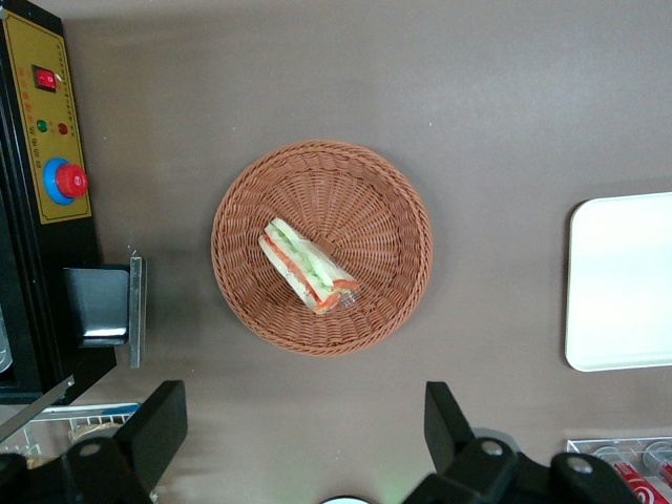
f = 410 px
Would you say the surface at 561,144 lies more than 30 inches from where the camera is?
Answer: No
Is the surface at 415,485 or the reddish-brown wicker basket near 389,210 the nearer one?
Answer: In the comparison between the surface at 415,485 and the reddish-brown wicker basket near 389,210, the closer to the camera is the reddish-brown wicker basket near 389,210.
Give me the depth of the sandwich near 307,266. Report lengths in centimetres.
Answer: The camera is separated from the sandwich near 307,266 by 50.0 centimetres.
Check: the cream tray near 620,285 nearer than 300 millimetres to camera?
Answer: No
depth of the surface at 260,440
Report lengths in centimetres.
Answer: The range from the camera to the surface at 260,440 is 67.7 centimetres.
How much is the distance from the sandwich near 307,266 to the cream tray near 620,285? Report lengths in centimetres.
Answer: The real-world distance between the sandwich near 307,266 and the cream tray near 620,285 is approximately 46.1 centimetres.
